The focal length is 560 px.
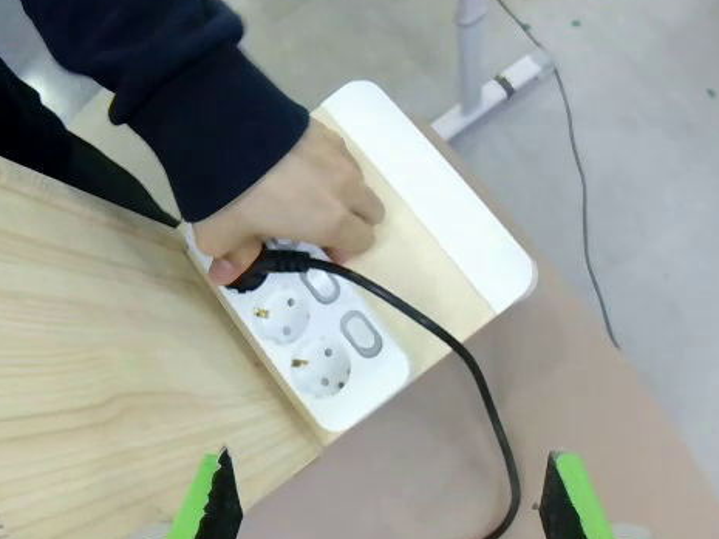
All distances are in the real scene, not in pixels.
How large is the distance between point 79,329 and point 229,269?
4.81 inches

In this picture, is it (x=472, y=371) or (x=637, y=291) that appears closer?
(x=472, y=371)

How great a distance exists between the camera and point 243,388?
0.33 m

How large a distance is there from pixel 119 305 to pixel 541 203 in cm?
118.5

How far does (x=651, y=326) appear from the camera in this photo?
3.905ft

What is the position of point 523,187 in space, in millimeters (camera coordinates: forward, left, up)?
(1305, -394, 201)

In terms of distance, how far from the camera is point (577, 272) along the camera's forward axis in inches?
49.08

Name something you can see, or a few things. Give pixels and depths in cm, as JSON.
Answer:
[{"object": "strip", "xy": [320, 346], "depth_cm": 34.2}]

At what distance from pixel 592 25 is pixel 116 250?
57.60 inches

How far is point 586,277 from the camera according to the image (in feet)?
4.07

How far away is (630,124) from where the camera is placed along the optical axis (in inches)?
50.31

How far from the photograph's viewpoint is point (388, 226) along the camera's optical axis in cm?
38.6

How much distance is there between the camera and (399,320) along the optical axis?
0.37 m

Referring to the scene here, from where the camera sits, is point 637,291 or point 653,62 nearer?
point 637,291

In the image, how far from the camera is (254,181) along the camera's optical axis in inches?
11.44

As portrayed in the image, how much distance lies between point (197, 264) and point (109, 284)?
13.0 centimetres

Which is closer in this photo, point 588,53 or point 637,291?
point 637,291

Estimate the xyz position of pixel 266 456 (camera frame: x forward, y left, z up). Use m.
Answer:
(0.285, 0.050, -0.100)
